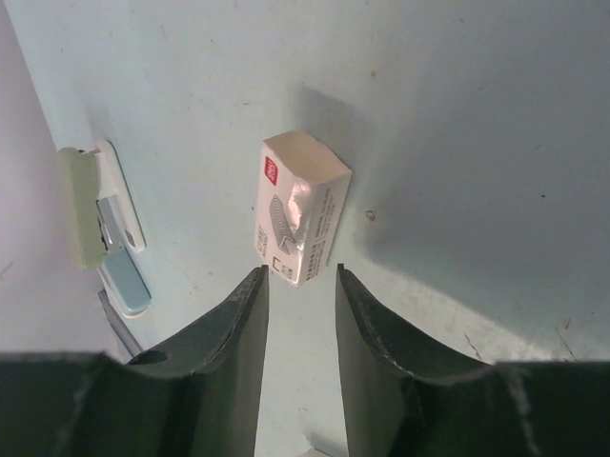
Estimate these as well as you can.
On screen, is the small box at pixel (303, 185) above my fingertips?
Yep.
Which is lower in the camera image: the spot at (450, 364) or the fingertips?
In the camera image, the spot at (450, 364) appears lower than the fingertips.
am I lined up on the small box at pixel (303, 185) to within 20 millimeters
nope
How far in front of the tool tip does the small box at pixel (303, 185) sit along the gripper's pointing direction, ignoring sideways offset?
13 millimeters along the approach axis.
